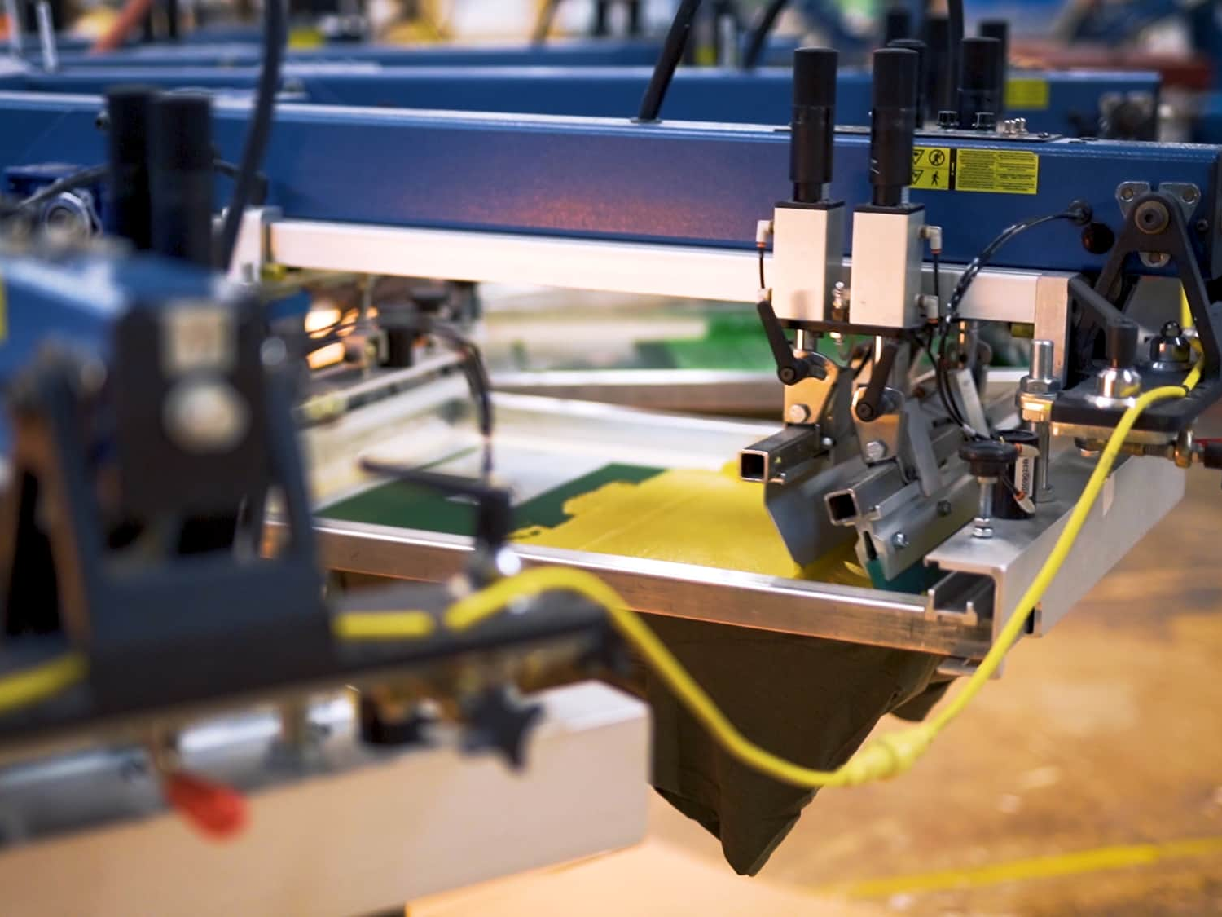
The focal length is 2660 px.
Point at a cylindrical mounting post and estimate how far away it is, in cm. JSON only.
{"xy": [890, 125], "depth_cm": 196.2}
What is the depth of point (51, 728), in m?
1.366
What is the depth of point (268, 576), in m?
1.400
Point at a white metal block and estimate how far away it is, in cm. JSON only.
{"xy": [806, 260], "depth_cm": 200.9}
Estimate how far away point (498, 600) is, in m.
1.485
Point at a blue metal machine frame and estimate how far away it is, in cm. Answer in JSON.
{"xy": [380, 190], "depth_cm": 223.6}
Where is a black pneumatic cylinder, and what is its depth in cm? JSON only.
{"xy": [182, 178], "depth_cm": 158.4}
